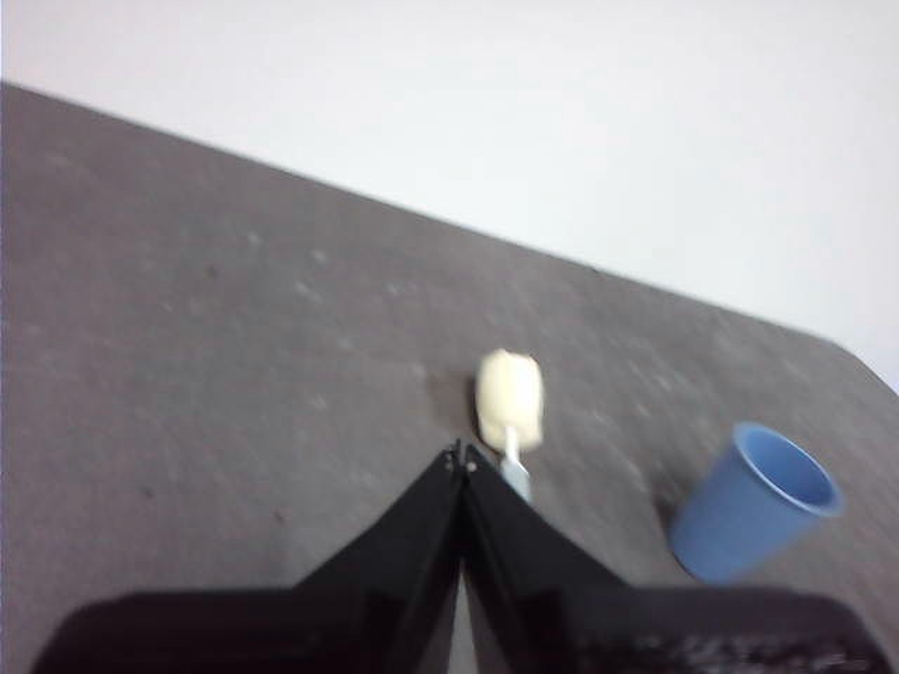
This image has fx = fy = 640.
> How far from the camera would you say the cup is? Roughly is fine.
442 mm
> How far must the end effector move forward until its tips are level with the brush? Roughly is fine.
335 mm
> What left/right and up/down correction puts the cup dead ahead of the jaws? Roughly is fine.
201 mm to the right and 190 mm down
